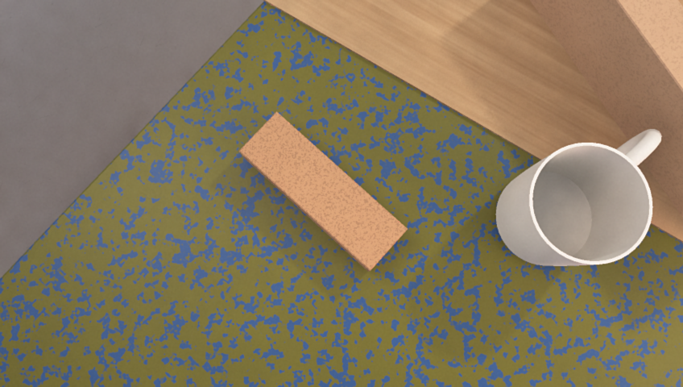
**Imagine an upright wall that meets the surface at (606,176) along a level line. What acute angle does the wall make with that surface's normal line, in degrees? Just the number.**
89

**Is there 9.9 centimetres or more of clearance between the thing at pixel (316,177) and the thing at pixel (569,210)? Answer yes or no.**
No

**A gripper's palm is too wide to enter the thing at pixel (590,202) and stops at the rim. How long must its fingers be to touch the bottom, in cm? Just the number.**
7.7

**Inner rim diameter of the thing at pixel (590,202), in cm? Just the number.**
6.9

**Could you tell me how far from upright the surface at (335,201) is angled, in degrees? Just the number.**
90

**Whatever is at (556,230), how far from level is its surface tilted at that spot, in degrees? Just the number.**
0

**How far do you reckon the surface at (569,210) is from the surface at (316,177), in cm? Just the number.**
18.5

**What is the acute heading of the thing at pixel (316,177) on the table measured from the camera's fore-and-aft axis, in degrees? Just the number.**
47

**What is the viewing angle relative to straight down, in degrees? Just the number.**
9

